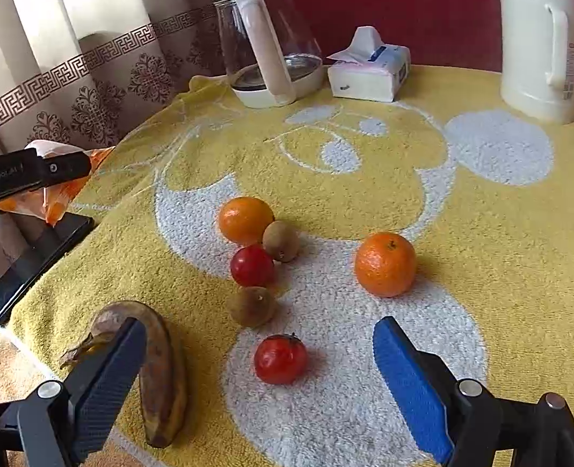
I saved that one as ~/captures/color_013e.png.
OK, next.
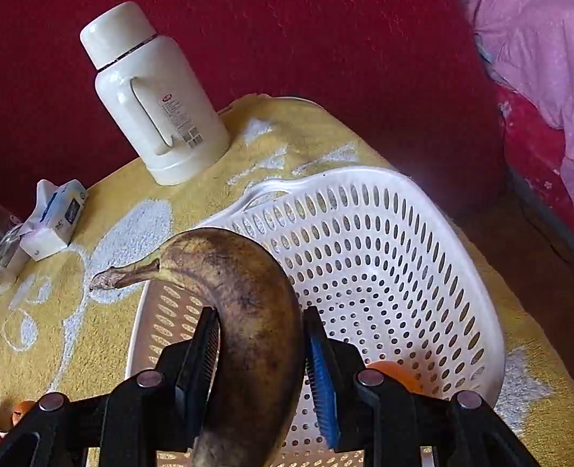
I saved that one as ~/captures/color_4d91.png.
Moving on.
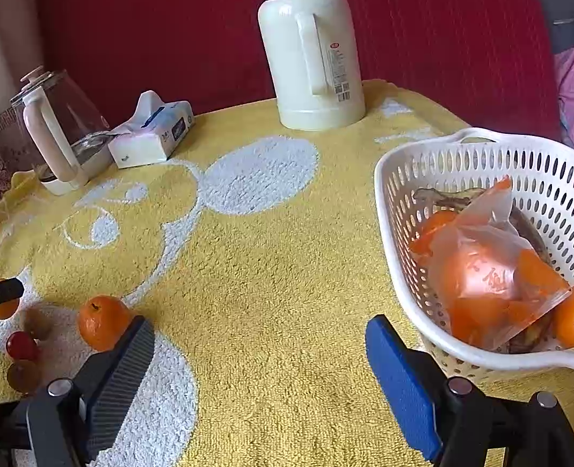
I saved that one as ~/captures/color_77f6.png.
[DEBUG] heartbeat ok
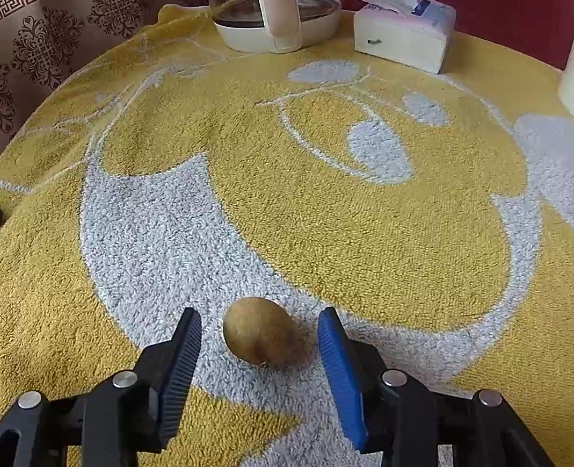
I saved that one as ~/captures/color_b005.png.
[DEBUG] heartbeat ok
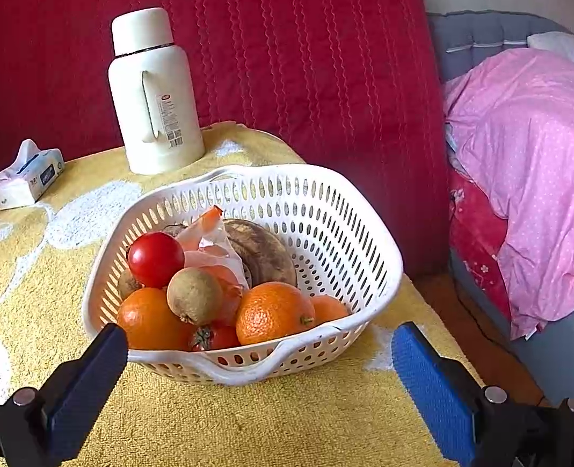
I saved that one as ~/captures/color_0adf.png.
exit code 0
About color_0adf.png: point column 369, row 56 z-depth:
95 centimeters.
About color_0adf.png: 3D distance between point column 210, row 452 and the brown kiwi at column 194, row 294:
9 centimeters.
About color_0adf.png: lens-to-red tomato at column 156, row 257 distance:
16 centimeters.
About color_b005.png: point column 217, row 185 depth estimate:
19 centimeters.
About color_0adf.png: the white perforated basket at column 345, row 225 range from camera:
22 centimeters.
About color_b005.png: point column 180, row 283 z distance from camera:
15 centimeters.
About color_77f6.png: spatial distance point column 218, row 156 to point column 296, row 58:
16 centimeters.
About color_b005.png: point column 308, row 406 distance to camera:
12 centimeters.
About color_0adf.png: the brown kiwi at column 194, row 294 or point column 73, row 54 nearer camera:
The brown kiwi at column 194, row 294.
